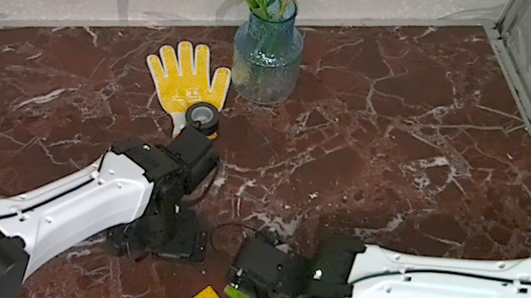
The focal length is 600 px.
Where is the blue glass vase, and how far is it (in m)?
(266, 51), 1.040 m
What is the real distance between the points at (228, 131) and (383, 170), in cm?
27.5
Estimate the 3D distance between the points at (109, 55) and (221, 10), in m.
0.254
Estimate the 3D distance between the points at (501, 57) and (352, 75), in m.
0.322
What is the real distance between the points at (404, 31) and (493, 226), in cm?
43.7
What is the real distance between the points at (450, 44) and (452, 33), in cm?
3.7
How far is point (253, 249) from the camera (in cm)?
66.4
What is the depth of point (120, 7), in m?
1.253
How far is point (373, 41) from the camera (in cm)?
121.5
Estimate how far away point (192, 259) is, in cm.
78.6
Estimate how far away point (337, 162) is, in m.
1.033
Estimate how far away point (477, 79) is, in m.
1.151
